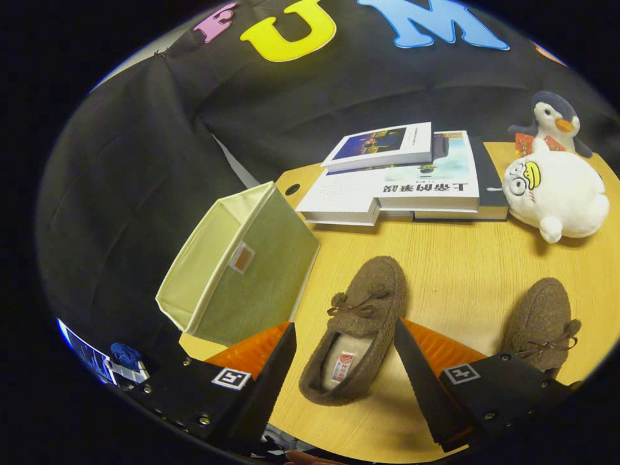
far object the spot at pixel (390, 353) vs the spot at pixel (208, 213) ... The spot at pixel (208, 213)
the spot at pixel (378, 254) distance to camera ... 34 cm
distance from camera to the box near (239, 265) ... 27 cm
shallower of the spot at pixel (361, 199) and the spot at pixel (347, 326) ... The spot at pixel (347, 326)
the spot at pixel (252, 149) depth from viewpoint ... 88 cm
